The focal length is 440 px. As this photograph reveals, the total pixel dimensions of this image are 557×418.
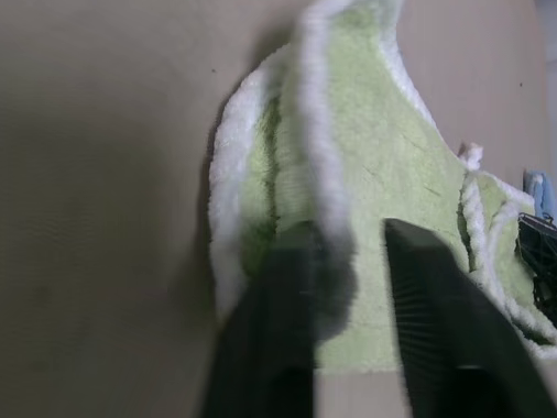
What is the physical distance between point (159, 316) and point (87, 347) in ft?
0.053

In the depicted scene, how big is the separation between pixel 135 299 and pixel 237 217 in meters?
0.030

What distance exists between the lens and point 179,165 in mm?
105

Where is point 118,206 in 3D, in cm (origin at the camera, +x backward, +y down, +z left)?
(-9.3, -0.1, 3.3)

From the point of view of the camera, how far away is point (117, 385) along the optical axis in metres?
0.091

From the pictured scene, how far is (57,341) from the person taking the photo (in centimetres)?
8.3

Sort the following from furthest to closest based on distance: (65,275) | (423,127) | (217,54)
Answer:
1. (423,127)
2. (217,54)
3. (65,275)

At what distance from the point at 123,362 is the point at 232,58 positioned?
0.082m

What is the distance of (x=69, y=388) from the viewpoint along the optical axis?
8.4cm

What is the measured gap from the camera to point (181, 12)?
109 mm

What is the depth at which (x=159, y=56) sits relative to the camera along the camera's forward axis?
103mm

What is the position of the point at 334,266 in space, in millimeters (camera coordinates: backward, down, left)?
(-106, 14, -14)

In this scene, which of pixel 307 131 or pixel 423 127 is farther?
pixel 423 127

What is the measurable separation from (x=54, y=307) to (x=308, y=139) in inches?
2.53

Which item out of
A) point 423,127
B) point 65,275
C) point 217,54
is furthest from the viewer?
point 423,127

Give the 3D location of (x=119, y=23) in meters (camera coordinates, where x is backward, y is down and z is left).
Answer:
(-0.096, -0.041, 0.035)

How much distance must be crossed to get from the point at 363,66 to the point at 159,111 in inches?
3.08

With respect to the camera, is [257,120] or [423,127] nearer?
[257,120]

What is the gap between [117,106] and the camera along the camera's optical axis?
0.311 ft

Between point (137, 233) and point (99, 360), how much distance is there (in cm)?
2.6

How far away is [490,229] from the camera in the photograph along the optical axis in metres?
0.258

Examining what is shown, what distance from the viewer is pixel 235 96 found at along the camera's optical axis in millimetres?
112
